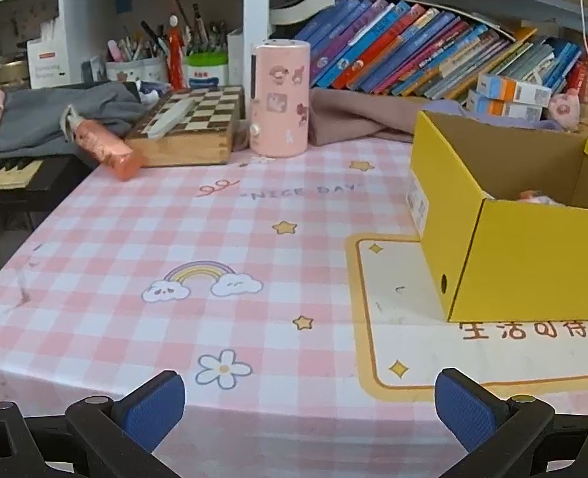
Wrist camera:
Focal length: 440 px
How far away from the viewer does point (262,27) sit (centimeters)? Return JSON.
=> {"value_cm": 66.5}
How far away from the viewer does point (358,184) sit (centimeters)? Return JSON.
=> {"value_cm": 54.3}
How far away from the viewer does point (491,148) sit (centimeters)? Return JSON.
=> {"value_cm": 46.0}
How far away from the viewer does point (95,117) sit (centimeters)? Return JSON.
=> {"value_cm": 59.4}
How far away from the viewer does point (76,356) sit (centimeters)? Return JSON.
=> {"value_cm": 29.4}
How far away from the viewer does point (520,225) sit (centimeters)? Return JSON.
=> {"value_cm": 28.1}
